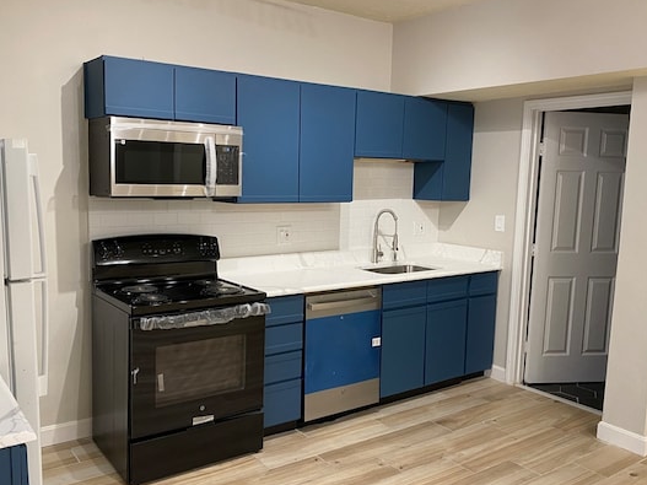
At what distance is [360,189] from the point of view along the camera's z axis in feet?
15.0

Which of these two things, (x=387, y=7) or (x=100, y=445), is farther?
(x=387, y=7)

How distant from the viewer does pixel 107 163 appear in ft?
10.2

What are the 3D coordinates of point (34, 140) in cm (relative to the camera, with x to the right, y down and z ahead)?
(-150, -53, 320)

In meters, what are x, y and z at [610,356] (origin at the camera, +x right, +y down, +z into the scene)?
(1.68, 0.67, 3.68)

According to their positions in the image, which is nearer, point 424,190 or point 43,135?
point 43,135

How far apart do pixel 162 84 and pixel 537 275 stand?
297 cm

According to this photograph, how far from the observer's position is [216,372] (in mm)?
3186

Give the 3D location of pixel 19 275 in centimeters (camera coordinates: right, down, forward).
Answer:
(-102, 11, 205)

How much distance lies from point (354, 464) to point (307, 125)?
78.5 inches

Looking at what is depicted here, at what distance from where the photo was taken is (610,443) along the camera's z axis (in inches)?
145

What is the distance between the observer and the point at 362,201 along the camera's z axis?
4.61m

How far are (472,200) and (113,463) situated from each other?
3.18 metres

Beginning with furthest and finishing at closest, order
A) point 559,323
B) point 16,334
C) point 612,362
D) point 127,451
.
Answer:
point 559,323
point 612,362
point 127,451
point 16,334

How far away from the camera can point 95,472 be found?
10.2ft

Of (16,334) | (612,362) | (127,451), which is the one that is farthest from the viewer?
(612,362)

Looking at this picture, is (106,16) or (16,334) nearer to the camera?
(16,334)

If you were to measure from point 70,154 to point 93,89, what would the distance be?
383 millimetres

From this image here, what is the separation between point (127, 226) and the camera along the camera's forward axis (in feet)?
11.5

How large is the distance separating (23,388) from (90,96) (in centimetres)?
173

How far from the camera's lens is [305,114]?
12.5 feet

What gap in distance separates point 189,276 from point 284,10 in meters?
1.83

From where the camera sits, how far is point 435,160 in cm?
463
